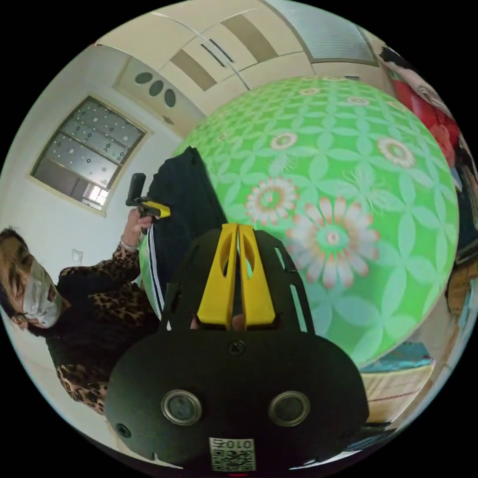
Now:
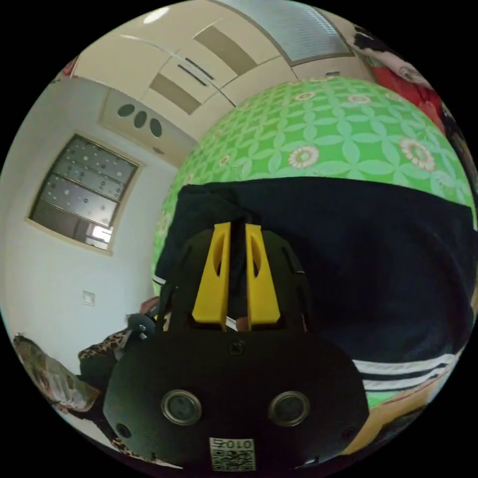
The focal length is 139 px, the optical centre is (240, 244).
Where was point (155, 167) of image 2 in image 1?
[161, 135]
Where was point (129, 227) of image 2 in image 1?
[126, 191]
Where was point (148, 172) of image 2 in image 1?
[154, 139]
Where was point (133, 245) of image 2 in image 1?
[127, 209]
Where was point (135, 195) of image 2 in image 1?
[137, 161]
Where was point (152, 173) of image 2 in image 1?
[157, 141]
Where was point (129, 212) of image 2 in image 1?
[128, 176]
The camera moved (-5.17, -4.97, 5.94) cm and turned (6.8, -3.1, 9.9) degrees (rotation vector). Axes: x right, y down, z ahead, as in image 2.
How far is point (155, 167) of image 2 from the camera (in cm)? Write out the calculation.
In image 1: (161, 135)
Lens distortion: too large to triangulate
Estimated depth ~ 210.0 cm
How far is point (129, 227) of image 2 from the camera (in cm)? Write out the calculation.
In image 1: (126, 191)
Lens distortion: too large to triangulate
Estimated depth ~ 184.0 cm
